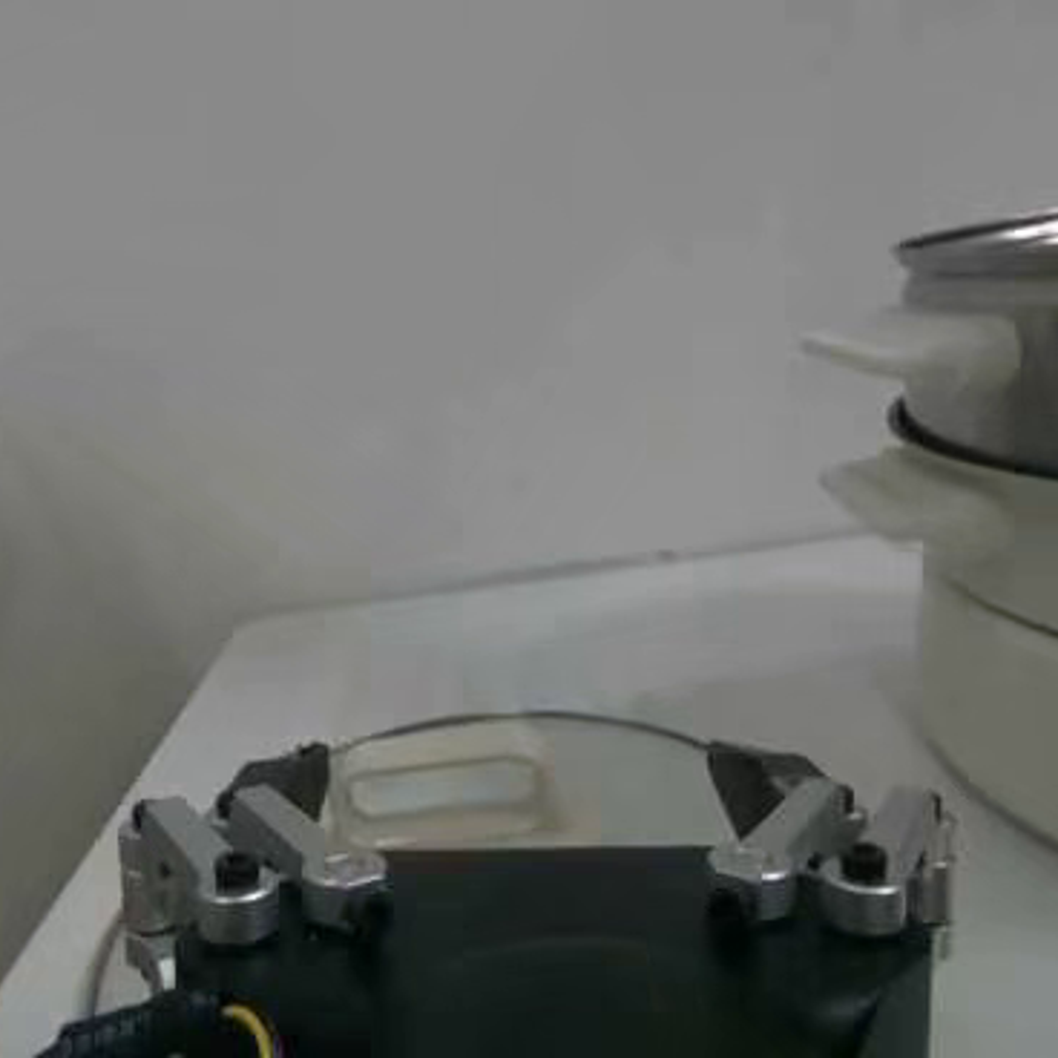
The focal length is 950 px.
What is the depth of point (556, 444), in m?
0.693
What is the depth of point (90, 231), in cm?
66.4
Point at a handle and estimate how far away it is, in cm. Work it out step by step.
Position in the image: (944, 352)
Endpoints: (806, 338), (1018, 358)
Size in the image = √((1018 − 806)² + (358 − 338)²) = 213 px
Physical size ≈ 7.5 cm
Depth = focal length × physical size ÷ size in the image = 950 × 7.5 ÷ 213 = 33.5 cm
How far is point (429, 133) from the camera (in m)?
0.633
